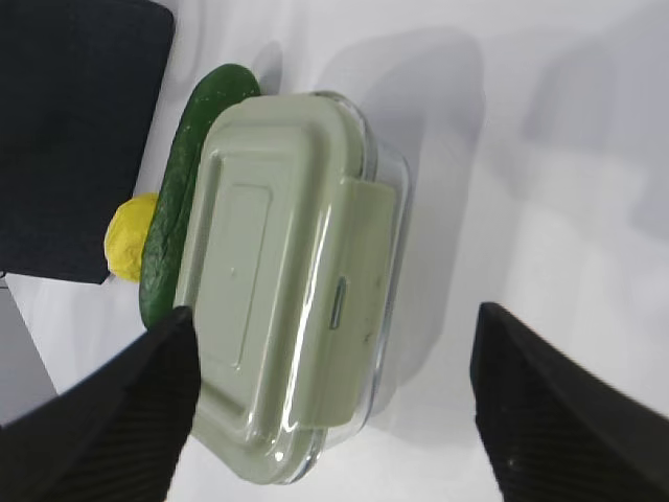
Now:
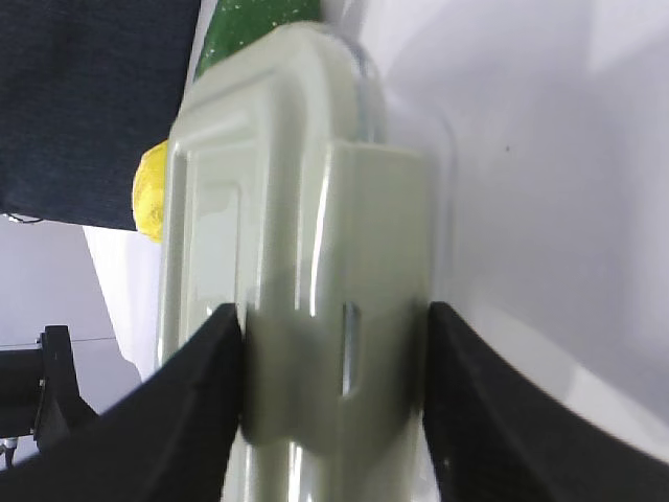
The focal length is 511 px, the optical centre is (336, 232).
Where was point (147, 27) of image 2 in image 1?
[118, 116]
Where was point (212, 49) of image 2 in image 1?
[189, 125]
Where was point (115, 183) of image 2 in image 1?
[78, 241]
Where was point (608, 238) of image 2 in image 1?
[435, 215]
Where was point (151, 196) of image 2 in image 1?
[126, 237]
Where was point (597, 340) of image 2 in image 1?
[434, 270]
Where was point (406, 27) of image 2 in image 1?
hidden
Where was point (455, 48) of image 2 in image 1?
hidden
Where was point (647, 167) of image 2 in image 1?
[449, 175]
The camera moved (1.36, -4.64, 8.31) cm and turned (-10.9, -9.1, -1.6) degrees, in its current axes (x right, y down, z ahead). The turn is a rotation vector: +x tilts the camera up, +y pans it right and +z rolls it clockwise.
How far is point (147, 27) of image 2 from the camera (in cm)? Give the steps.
Same point in image 1: (118, 116)
Lens distortion: small
Without the rotation = (118, 116) rotated by (10.9, 9.1, 1.6) degrees = (203, 12)
Parallax in x = 203 - 147 = 56 px
Pixels from centre = 203 - 336 = -133 px
Depth = (focal length * move right - pixels from centre * move ahead) / parallax = (511 * 1.36 - (-133) * 8.31) / 56 = (694.96 - (-1105.23)) / 56 = 1800.19 / 56 = 32.1 cm
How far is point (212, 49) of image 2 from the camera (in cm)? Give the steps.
Same point in image 1: (189, 125)
Lens distortion: small
Without the rotation = (189, 125) rotated by (10.9, 9.1, 1.6) degrees = (272, 20)
Parallax in x = 272 - 212 = 60 px
Pixels from centre = 272 - 336 = -64 px
Depth = (focal length * move right - pixels from centre * move ahead) / parallax = (511 * 1.36 - (-64) * 8.31) / 60 = (694.96 - (-531.84)) / 60 = 1226.8 / 60 = 20.4 cm
